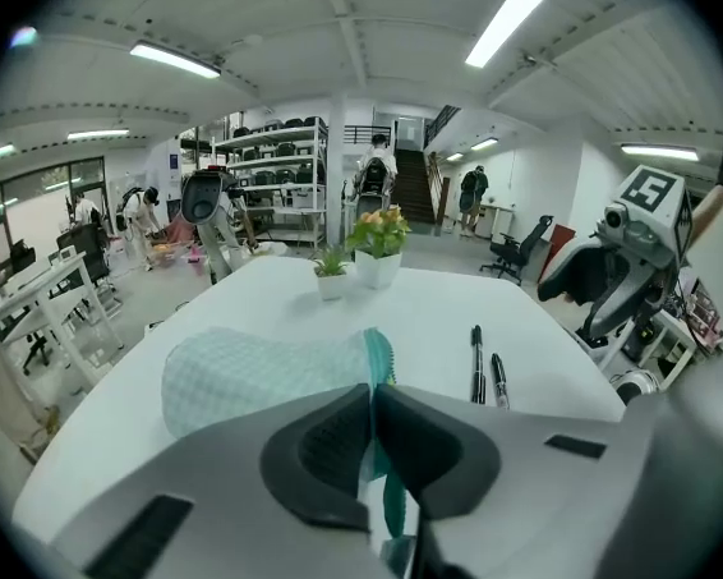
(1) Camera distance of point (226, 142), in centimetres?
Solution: about 236.5 cm
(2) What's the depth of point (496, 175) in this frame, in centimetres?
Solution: about 367.0 cm
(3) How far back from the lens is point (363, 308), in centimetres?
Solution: about 31.0 cm
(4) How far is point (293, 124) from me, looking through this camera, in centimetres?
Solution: about 231.4 cm
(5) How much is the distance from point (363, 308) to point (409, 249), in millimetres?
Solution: about 3254 mm
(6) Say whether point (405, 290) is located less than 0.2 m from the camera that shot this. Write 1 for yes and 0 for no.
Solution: 0
